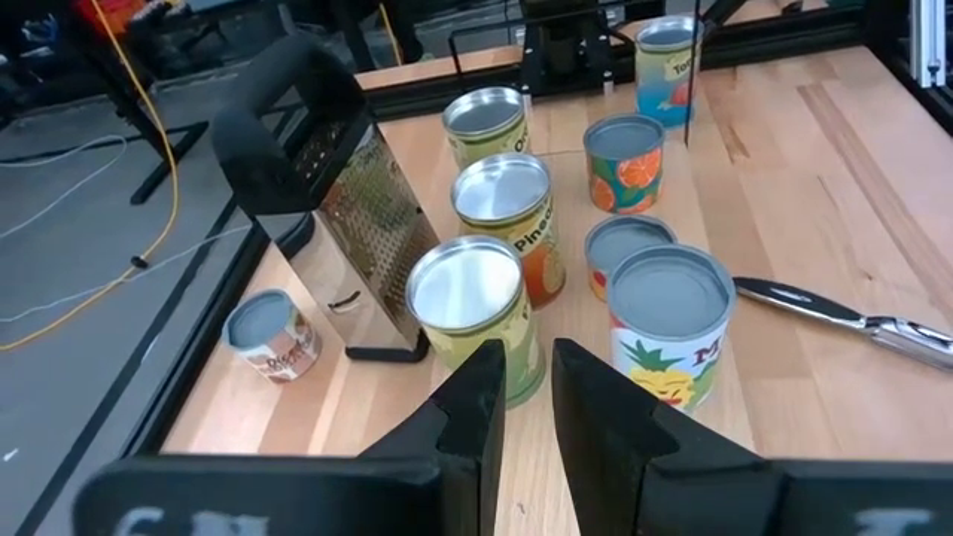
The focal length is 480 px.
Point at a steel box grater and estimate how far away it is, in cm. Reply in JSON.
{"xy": [319, 173], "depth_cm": 30.5}
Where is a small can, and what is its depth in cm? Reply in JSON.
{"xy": [468, 302], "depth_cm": 26.5}
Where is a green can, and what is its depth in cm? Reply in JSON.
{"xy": [484, 118], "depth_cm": 38.7}
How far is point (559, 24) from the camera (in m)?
0.598
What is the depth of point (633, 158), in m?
0.373
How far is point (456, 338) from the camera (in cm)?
26.1
